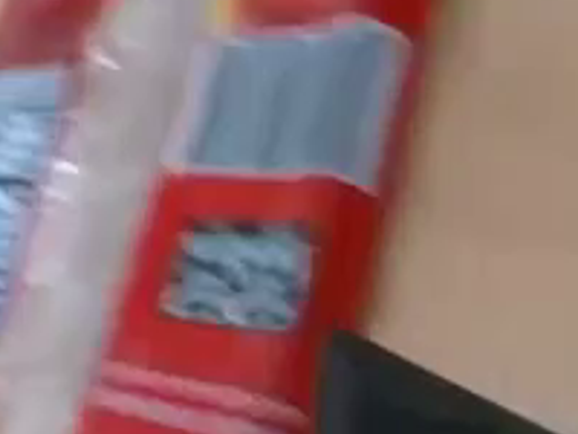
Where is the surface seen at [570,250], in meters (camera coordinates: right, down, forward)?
(0.037, 0.005, 0.140)

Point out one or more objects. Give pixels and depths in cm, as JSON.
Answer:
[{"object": "face-down popcorn bag", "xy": [215, 221], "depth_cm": 15.9}]

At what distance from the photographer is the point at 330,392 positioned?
0.345 ft

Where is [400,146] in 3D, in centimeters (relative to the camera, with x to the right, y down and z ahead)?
(1.7, -1.1, 15.8)

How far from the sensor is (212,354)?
0.486 ft

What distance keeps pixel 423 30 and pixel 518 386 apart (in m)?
0.06

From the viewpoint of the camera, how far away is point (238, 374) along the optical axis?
0.475 ft

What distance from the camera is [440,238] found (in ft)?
0.49

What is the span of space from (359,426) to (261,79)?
8.4cm

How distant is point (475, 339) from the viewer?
140 millimetres

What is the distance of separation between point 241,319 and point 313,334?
1.2cm

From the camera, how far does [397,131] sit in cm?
15.9

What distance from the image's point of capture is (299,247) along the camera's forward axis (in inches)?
5.86

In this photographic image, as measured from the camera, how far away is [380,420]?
9.2 cm
